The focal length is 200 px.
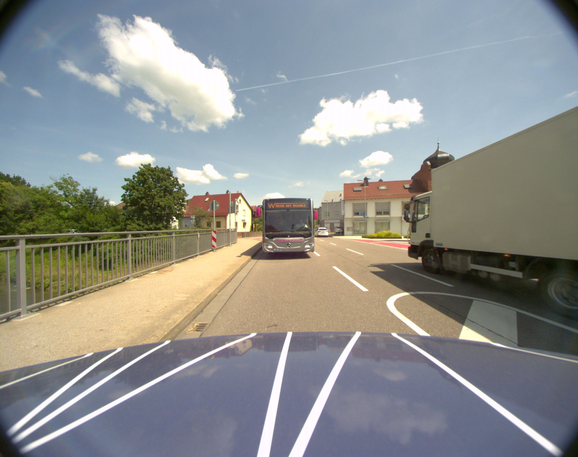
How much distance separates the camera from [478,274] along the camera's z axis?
436 centimetres

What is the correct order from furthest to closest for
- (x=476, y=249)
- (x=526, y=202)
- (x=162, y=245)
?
1. (x=162, y=245)
2. (x=476, y=249)
3. (x=526, y=202)

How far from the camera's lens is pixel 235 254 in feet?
37.3

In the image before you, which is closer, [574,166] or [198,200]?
[574,166]

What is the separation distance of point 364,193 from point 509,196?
3150 centimetres

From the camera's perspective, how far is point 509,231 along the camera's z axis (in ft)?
12.2

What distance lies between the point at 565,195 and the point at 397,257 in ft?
25.0

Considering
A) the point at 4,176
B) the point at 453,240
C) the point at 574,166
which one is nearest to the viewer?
the point at 574,166

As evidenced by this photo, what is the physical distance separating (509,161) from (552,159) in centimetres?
63

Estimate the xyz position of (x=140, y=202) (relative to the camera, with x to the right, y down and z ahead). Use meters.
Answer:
(-20.59, -3.85, 27.86)

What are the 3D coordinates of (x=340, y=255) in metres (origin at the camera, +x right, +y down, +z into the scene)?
(2.76, 1.38, 11.22)

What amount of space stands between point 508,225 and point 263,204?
8.11 m

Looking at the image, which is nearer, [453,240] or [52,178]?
[453,240]

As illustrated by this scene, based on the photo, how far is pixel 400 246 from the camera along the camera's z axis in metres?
15.7

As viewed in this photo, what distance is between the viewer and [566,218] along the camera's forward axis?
2.94 m

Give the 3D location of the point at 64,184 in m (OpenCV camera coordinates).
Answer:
(-38.77, -7.85, 34.85)

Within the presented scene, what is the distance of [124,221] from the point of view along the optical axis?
28.1 m

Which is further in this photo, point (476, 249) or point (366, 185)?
point (366, 185)

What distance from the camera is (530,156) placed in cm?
335

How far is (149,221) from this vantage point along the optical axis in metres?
33.1

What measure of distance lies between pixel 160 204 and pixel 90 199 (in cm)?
1739

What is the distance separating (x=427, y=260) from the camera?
6.27m

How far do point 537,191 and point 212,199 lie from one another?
151 ft
